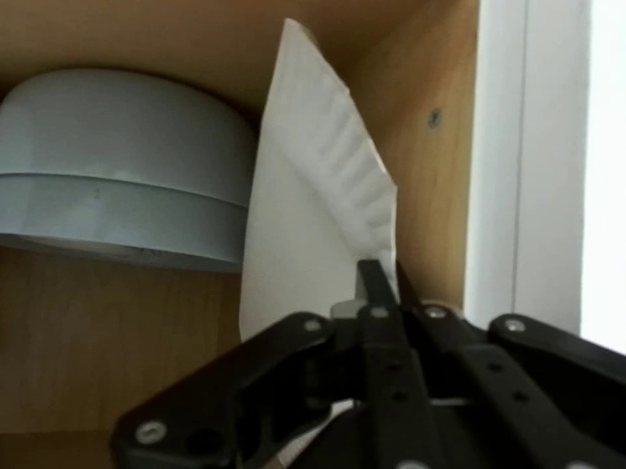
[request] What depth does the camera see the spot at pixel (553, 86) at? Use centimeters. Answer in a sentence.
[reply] The depth is 14.9 centimetres.
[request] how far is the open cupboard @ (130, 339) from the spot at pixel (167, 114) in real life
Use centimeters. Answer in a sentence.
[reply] The distance is about 23.9 centimetres.
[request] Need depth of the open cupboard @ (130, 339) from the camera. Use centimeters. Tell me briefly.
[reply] 42.0 centimetres.
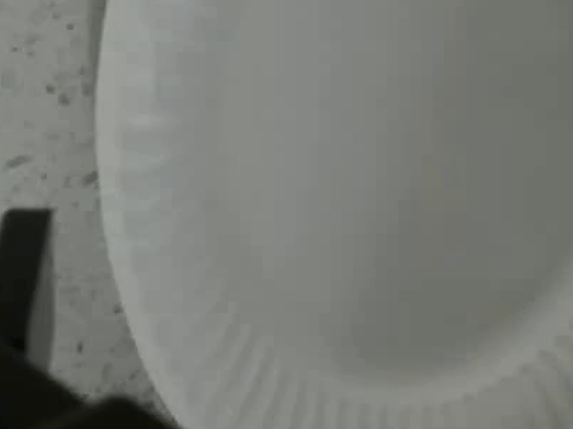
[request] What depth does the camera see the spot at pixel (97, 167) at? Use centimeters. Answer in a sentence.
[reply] The depth is 22.4 centimetres.
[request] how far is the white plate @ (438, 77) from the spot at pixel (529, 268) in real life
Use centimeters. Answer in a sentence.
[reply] The distance is about 7.2 centimetres.
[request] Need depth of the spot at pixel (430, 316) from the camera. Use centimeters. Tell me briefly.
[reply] 30.0 centimetres.
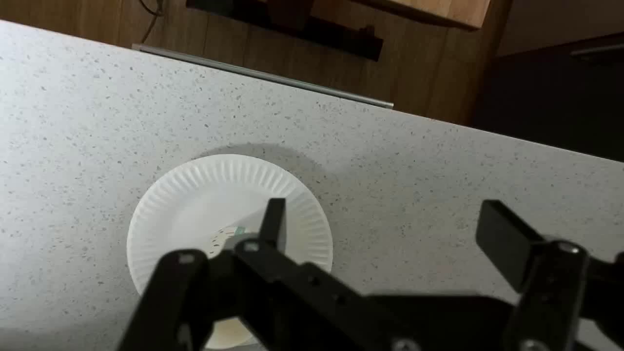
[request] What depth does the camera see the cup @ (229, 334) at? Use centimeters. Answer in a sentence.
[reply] The depth is 43.2 centimetres.
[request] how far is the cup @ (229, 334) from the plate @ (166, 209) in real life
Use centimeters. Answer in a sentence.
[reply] The distance is about 17.0 centimetres.
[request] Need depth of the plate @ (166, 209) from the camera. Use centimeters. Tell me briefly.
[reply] 39.5 centimetres.
